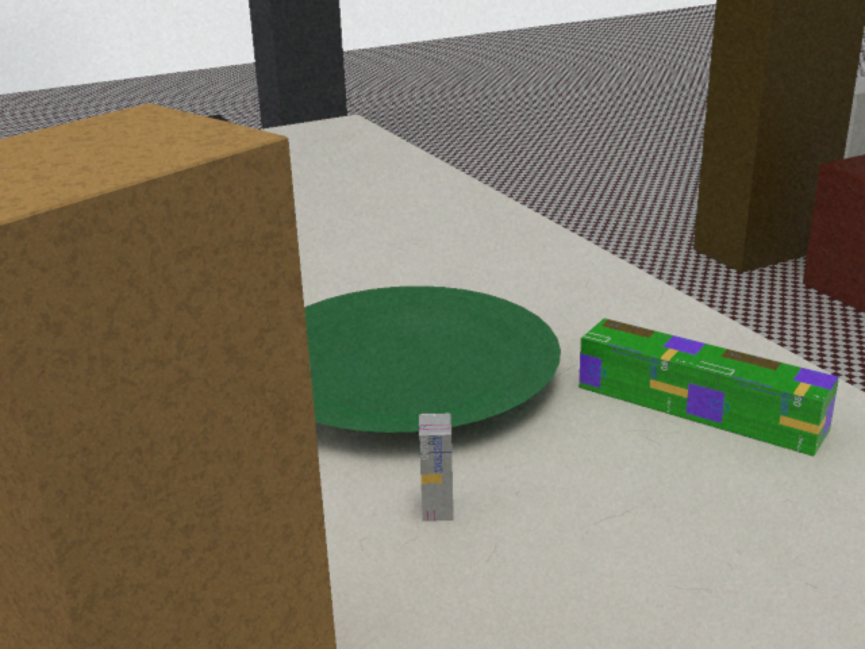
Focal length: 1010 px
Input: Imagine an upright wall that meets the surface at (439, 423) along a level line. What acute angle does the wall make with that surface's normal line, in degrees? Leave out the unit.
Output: 0
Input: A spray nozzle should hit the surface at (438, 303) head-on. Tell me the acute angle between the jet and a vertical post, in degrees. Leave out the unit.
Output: 21
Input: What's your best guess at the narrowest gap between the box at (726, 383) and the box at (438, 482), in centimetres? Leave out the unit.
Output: 14.3
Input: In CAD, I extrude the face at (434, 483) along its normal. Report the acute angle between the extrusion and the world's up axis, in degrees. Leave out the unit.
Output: 90
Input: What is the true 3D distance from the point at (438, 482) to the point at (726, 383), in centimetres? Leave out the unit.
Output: 18.9
